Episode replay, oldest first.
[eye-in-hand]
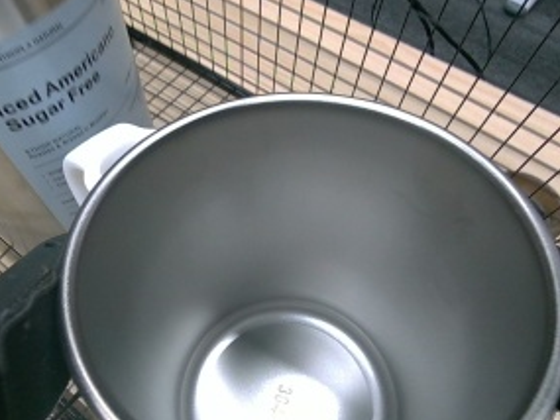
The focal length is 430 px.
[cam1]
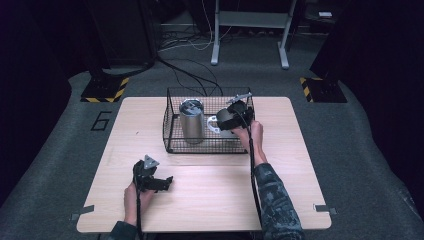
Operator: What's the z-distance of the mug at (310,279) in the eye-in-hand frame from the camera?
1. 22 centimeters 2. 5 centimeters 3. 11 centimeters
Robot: 3
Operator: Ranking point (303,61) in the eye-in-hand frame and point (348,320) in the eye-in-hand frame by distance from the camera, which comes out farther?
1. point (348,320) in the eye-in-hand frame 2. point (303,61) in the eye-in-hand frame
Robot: 2
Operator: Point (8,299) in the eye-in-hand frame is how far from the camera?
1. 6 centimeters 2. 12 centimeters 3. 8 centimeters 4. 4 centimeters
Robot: 1
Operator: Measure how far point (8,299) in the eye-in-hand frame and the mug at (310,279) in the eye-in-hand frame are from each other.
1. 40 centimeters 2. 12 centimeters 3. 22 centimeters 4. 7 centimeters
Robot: 4
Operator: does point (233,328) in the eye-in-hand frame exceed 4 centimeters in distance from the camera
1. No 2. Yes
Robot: 2
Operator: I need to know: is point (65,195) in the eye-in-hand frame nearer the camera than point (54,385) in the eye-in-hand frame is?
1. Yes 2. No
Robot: 2
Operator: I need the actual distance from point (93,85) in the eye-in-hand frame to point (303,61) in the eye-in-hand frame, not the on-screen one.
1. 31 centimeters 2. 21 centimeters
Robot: 2
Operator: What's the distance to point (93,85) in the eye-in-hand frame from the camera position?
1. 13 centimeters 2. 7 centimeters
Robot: 1
